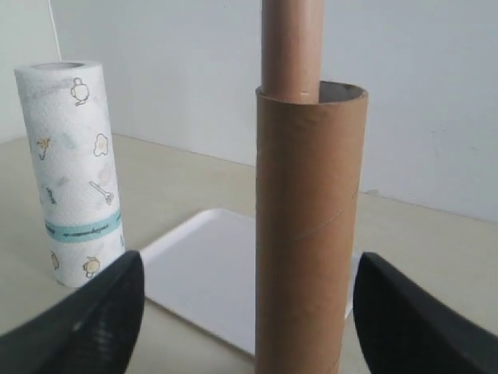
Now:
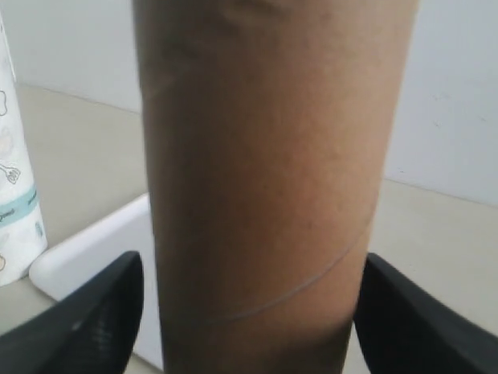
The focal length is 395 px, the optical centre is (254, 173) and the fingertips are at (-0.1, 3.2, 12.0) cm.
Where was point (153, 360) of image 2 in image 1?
[208, 328]
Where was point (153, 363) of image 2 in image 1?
[209, 331]
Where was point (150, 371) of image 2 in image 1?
[204, 335]
